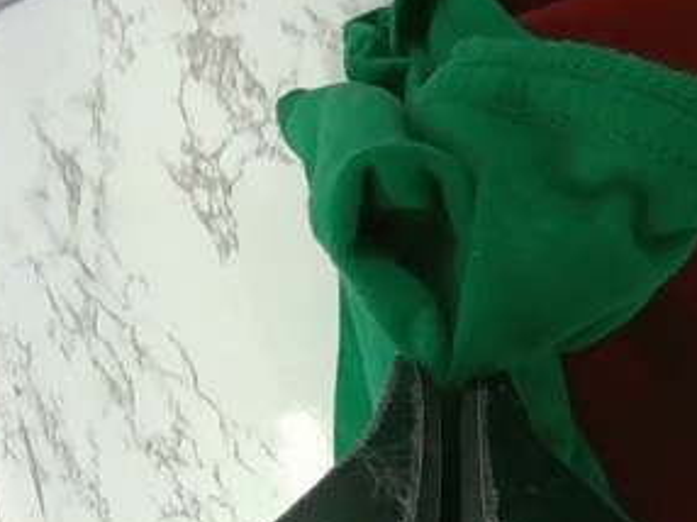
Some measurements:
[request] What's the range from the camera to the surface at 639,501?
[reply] 0.277 m.
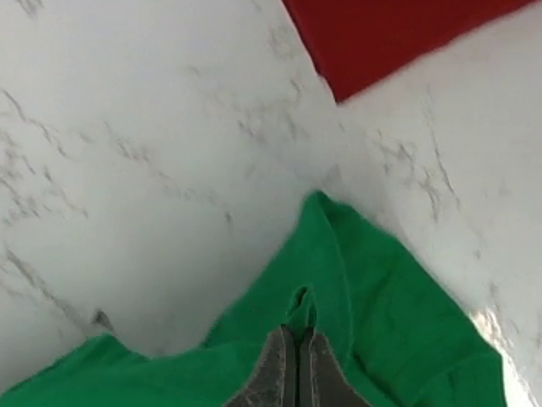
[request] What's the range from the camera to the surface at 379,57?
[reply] 0.296 m.
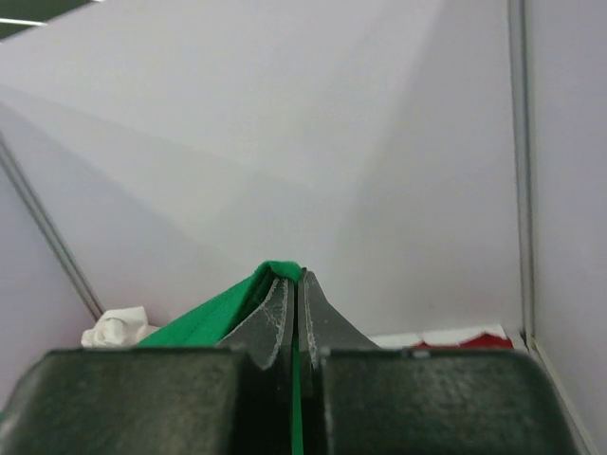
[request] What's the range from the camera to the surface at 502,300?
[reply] 0.875 m.
